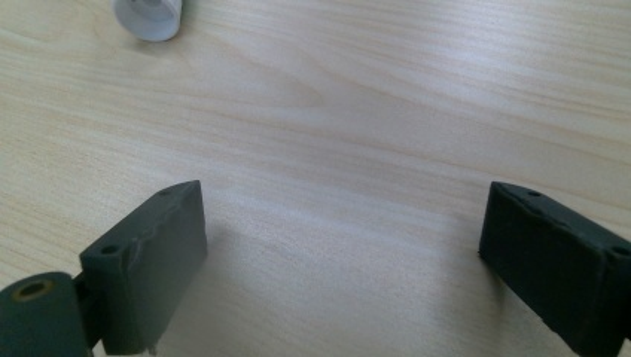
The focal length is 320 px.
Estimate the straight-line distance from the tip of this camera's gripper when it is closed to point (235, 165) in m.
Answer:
0.040

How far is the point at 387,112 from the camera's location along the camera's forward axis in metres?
0.132

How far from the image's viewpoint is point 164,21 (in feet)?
0.473

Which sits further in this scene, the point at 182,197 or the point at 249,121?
the point at 249,121

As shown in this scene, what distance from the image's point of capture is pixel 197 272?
0.100 m

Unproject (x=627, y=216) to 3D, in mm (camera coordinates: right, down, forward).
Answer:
(109, 13, 112)

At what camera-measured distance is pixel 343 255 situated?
105 mm

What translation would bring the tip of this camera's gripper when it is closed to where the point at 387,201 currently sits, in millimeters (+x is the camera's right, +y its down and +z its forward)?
(17, 2, 1)

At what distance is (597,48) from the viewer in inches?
5.92

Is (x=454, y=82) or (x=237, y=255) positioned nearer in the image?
(x=237, y=255)

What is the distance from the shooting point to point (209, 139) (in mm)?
125

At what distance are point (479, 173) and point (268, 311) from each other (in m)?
0.089

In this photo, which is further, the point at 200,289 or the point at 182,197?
the point at 200,289

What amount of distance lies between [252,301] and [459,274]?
0.065 m

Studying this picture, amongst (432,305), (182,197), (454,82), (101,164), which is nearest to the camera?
(182,197)

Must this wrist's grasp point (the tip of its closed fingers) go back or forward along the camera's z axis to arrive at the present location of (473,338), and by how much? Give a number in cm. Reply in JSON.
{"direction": "back", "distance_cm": 1.8}

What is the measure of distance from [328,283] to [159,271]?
0.169ft

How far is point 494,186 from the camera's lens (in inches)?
3.31

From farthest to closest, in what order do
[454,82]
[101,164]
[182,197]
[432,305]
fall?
[454,82], [101,164], [432,305], [182,197]

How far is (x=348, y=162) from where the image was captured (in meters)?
0.121

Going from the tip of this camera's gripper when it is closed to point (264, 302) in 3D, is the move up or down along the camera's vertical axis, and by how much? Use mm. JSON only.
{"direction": "down", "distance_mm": 31}

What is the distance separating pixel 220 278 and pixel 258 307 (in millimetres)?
15

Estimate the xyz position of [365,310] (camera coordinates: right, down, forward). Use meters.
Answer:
(0.015, 0.040, 0.097)

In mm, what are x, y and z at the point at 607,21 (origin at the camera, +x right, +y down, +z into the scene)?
(144, -77, 159)

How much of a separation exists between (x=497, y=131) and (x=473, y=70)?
0.108 feet

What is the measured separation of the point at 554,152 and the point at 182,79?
154 mm

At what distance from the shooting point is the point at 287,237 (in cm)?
10.7
